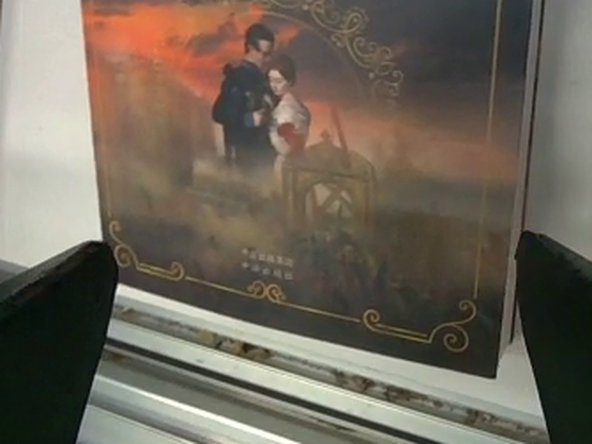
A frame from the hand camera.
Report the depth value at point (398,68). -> 182mm
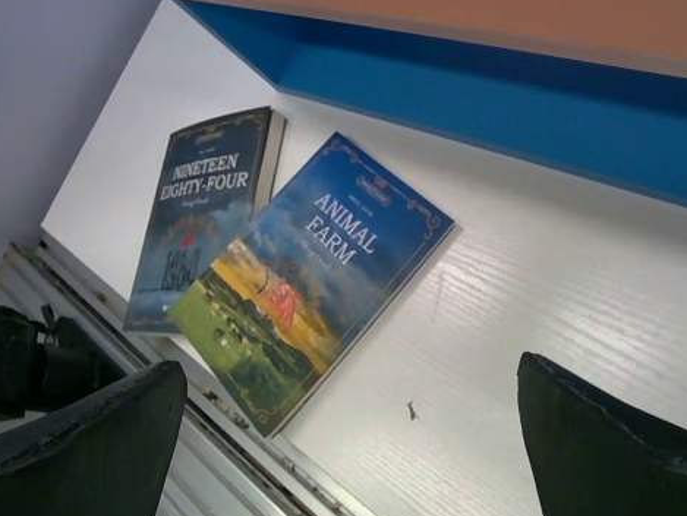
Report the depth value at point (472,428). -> 350mm
